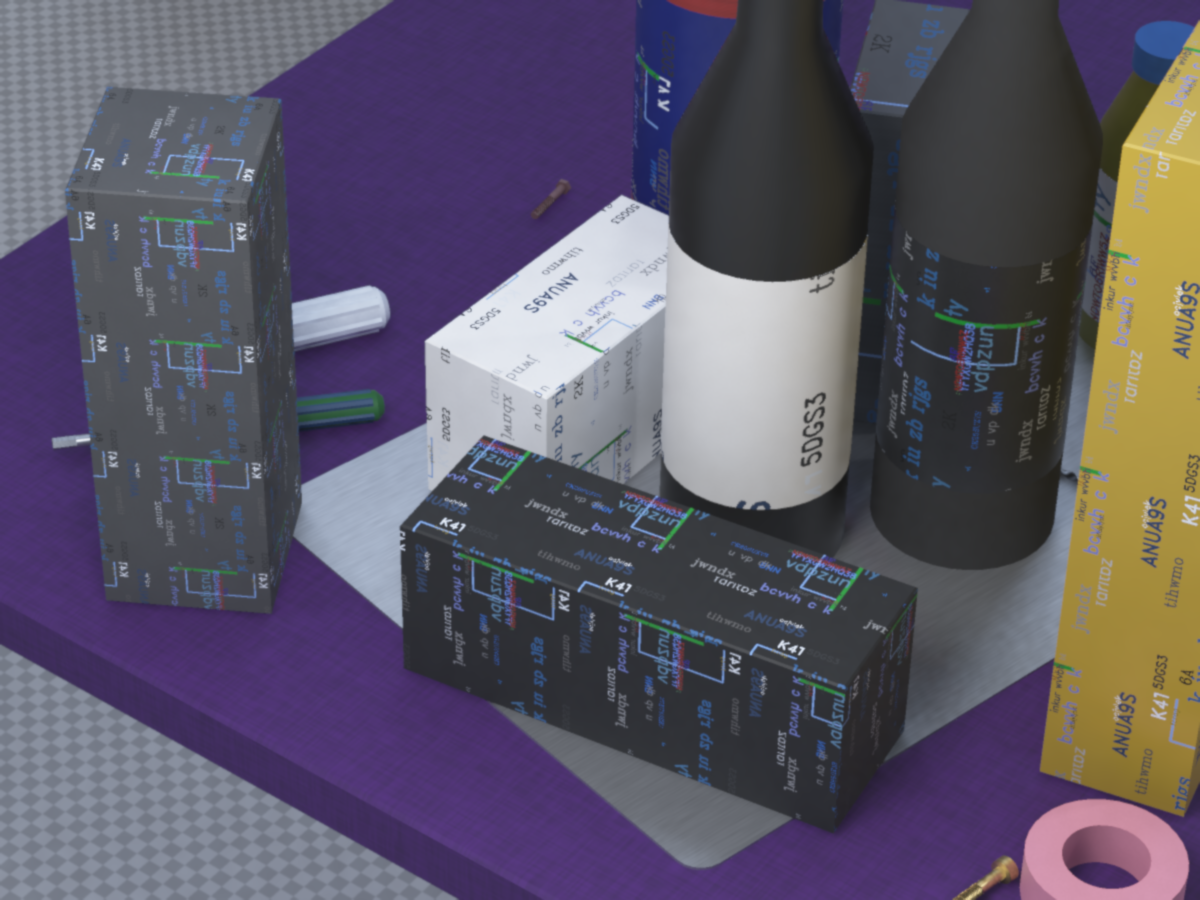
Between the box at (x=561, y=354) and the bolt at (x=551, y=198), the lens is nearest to the box.
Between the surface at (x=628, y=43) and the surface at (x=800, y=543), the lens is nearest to the surface at (x=800, y=543).
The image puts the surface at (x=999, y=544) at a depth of 1.36 meters.
